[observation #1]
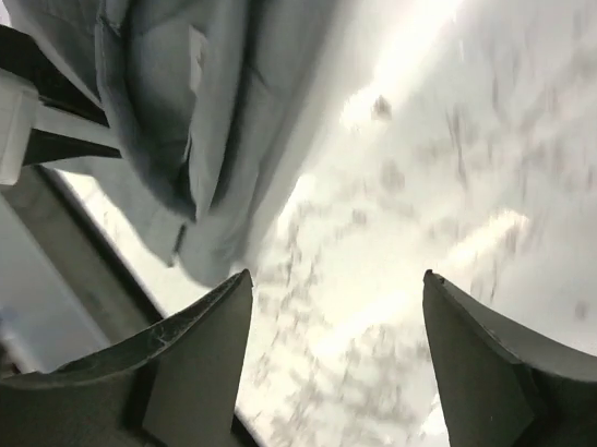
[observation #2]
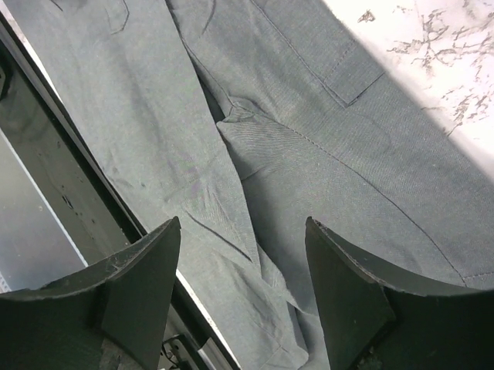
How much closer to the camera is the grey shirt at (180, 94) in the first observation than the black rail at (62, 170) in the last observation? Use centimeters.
17.1cm
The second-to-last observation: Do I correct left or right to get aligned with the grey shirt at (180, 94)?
left
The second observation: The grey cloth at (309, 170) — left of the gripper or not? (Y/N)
N
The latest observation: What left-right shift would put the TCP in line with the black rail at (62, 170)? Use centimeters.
24.6cm to the left
